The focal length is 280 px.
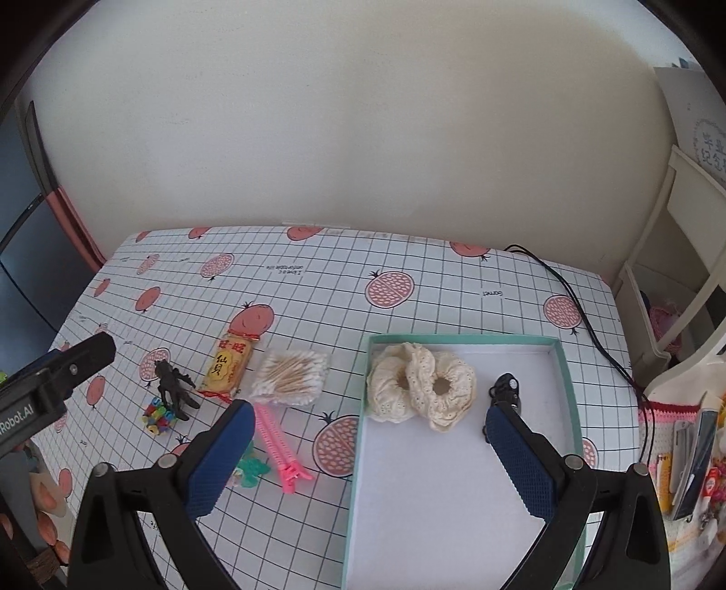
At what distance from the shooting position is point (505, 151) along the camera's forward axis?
1.120 ft

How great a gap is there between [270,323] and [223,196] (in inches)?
15.99

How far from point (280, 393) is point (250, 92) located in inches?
19.90

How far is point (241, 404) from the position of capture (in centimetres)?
9.1

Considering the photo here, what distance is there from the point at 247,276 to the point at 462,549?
1.539ft

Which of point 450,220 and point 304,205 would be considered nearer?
point 450,220

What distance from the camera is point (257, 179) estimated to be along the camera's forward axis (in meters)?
0.497

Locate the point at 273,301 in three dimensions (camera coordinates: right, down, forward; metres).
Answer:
(-0.135, -0.027, 0.386)

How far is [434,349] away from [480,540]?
0.213m

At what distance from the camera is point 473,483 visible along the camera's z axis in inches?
8.69

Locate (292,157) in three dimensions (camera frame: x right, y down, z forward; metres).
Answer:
(-0.140, -0.304, 0.445)

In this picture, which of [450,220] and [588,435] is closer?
[588,435]

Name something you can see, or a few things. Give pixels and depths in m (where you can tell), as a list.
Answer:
- cluttered bag (689, 454)
- pink comb clip (277, 444): 0.244 m
- yellow cracker packet (227, 367): 0.296 m
- colourful block toy (159, 417): 0.254 m
- teal-rimmed box (567, 385): 0.243 m
- small black clip (506, 390): 0.247 m

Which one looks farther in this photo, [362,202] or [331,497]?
[362,202]

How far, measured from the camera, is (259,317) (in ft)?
1.215

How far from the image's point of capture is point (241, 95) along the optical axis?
349 mm

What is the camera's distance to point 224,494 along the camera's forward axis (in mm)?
229

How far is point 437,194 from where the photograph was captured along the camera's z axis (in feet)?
1.448
